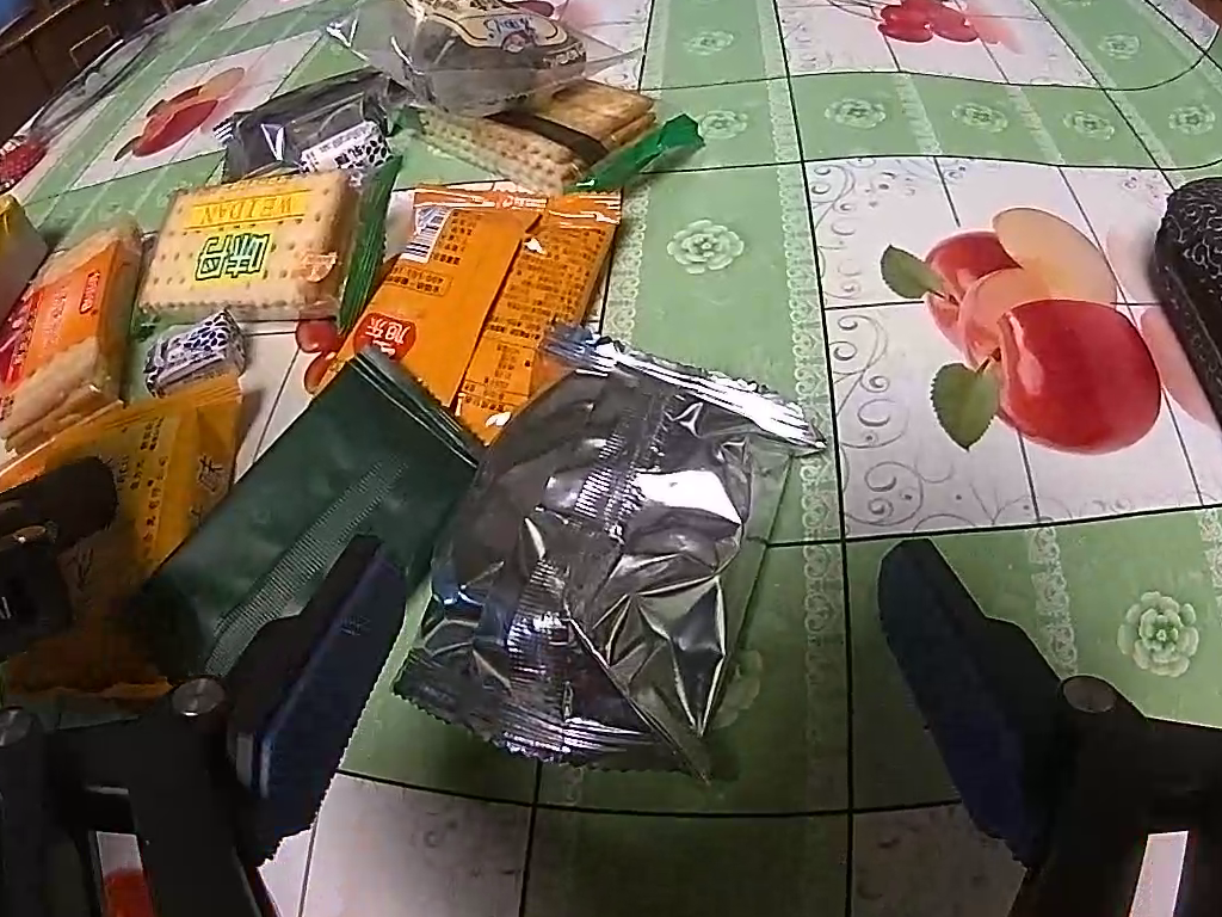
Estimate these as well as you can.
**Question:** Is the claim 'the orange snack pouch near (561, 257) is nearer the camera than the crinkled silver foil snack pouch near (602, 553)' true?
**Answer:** no

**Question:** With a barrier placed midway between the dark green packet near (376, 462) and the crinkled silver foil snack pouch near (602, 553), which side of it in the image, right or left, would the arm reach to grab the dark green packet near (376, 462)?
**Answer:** left

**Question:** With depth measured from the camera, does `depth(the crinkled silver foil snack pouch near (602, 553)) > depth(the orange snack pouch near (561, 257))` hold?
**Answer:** no

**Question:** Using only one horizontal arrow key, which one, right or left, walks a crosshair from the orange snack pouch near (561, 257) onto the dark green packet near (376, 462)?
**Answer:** left

